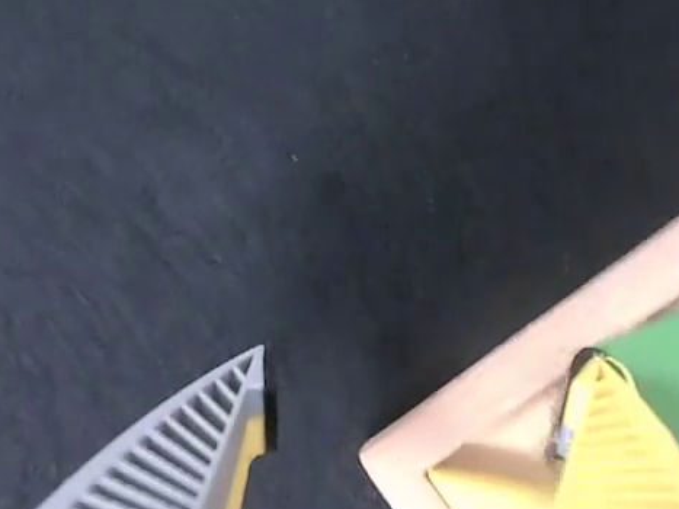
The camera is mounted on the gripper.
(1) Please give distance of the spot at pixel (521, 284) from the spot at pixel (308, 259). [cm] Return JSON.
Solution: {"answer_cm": 4.3}
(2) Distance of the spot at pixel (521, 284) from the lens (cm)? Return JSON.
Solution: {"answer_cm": 13.3}
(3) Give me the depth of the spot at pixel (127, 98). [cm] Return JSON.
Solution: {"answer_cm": 14.7}
